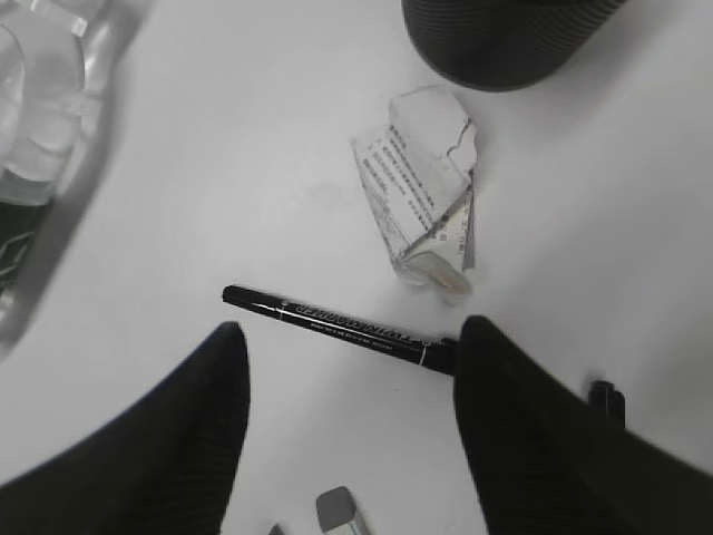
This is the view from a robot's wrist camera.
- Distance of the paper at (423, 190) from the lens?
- Somewhere near 21.2 cm.
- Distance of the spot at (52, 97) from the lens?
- Roughly 24.1 cm.
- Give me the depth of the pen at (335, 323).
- The camera is 23.5 cm from the pen at (335, 323).
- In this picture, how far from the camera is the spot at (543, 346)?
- I'd say 23.2 cm.
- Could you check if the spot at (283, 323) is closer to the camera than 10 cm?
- no
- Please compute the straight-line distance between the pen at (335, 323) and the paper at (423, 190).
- Roughly 7.0 cm in a straight line.
